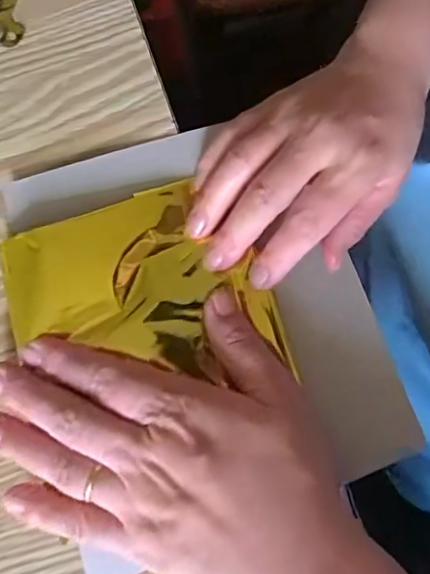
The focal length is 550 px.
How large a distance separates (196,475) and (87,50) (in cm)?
23.4

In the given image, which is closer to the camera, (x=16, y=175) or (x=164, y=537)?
(x=164, y=537)

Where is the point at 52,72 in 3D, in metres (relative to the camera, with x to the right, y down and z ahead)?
(-0.095, -0.127, 0.316)

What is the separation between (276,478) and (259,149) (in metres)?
0.141

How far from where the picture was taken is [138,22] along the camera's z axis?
314 millimetres

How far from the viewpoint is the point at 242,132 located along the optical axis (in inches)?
10.58

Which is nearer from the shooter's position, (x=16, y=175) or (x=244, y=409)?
(x=244, y=409)

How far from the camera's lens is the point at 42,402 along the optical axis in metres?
0.266

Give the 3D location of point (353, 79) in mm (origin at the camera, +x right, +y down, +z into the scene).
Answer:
(72, -109, 266)

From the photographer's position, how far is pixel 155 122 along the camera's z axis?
0.305 metres

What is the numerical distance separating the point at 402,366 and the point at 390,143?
7.08 inches

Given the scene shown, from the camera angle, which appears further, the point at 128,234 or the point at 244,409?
the point at 128,234

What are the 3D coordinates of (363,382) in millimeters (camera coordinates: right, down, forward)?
(80, 47, 304)

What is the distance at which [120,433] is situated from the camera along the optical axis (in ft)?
0.850

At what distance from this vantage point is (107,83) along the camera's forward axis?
12.25 inches

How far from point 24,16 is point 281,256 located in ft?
0.711

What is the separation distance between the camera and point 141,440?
0.840 ft

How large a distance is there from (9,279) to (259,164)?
0.131 m

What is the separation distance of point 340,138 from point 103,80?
5.90 inches

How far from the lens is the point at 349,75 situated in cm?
26.6

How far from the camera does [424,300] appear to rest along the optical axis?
1.159 ft
